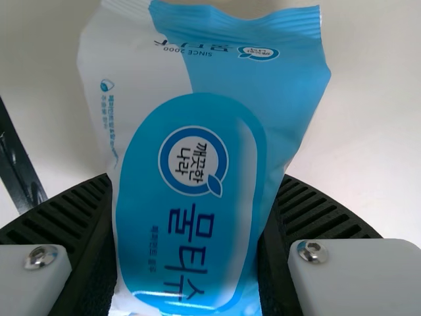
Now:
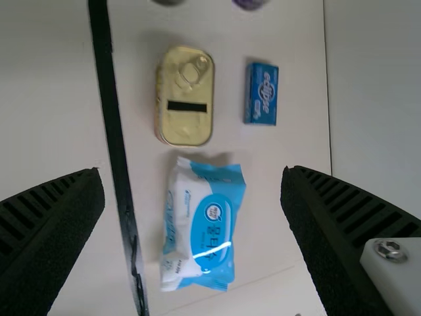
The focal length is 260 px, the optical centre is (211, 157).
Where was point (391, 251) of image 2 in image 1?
on the gripper
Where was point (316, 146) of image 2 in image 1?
out of view
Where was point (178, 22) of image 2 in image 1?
out of view
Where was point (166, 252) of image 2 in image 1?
hidden
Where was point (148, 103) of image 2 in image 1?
out of view
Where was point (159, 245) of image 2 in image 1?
hidden
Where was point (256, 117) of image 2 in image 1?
out of view
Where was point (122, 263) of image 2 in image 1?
hidden
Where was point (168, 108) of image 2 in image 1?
out of view
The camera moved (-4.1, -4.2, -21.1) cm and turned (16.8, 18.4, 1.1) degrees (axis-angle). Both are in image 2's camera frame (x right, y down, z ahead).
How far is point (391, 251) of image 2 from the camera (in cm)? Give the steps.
Match in image 1: it moves with the camera, so can't triangulate
Estimated depth ≈ 6.0 cm
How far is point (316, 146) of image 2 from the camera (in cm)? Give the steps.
Match in image 1: out of view, so can't triangulate
Estimated depth ≈ 39.0 cm
